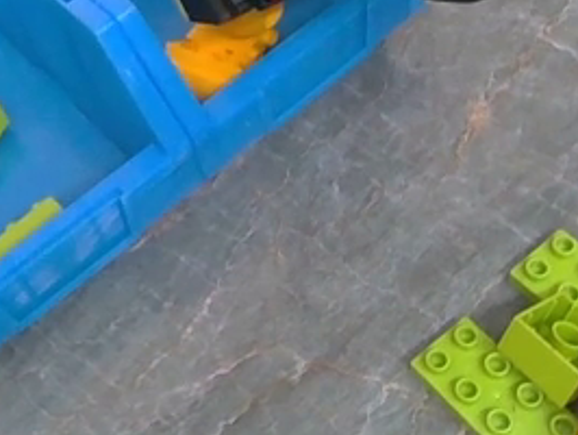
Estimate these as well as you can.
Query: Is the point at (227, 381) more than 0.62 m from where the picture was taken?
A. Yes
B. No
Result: B.
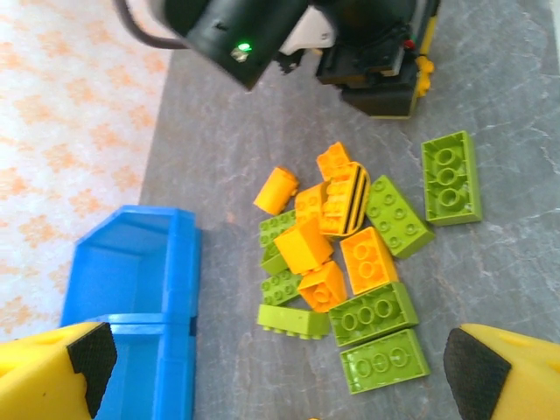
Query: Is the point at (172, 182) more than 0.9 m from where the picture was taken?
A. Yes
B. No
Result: B.
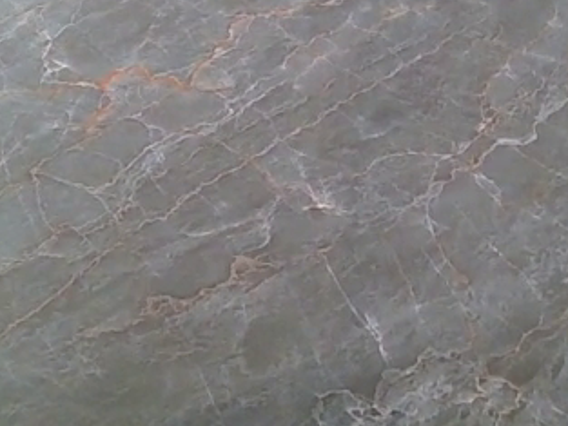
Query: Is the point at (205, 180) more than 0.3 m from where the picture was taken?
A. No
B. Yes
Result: A.
